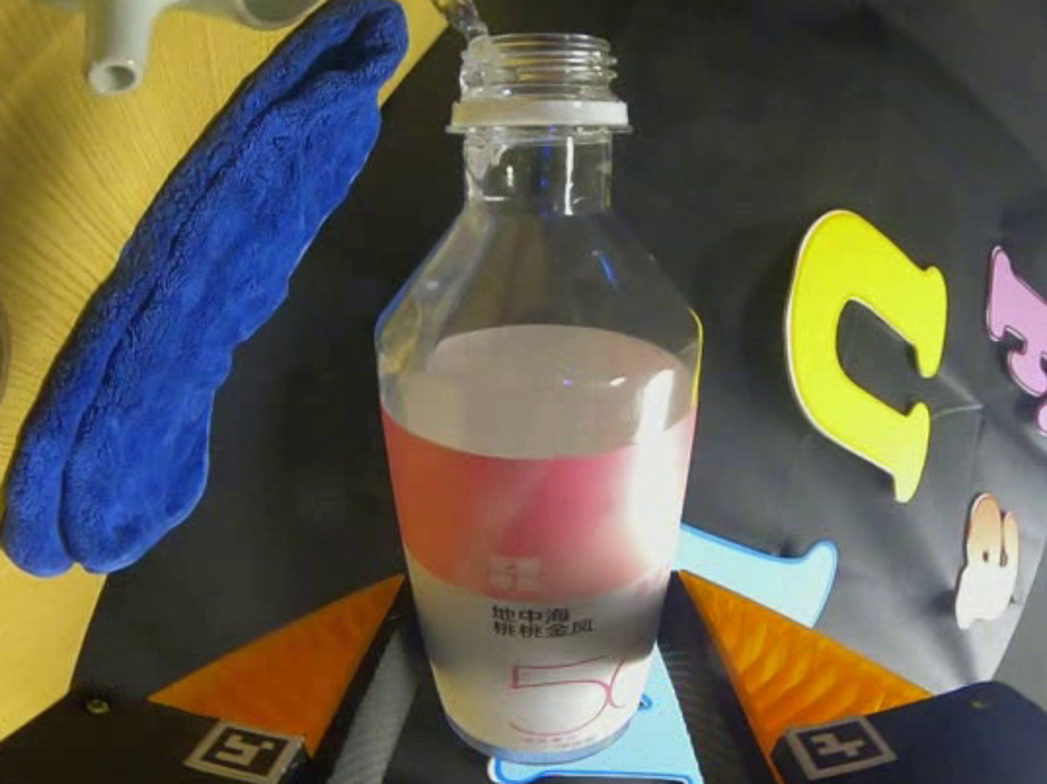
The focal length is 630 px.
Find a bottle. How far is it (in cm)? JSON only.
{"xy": [537, 330], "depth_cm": 8.9}
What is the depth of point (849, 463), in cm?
59.0
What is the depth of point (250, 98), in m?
0.26
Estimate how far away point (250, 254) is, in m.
0.30
